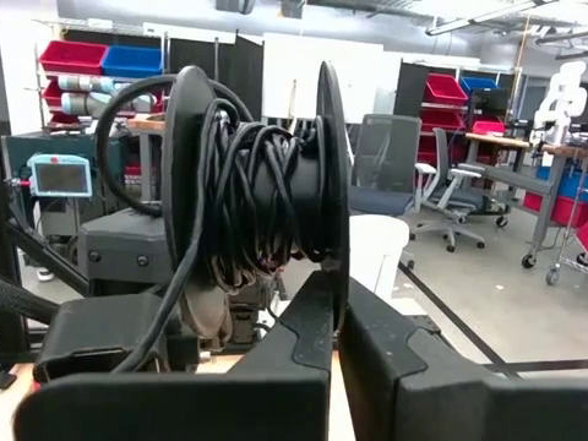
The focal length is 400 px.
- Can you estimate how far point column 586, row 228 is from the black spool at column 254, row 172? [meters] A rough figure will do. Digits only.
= 3.4
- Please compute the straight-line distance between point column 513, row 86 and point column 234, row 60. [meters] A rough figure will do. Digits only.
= 3.2
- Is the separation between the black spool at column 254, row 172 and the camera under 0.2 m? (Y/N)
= Y.
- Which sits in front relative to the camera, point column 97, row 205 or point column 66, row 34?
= point column 97, row 205
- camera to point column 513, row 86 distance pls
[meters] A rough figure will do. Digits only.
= 4.6
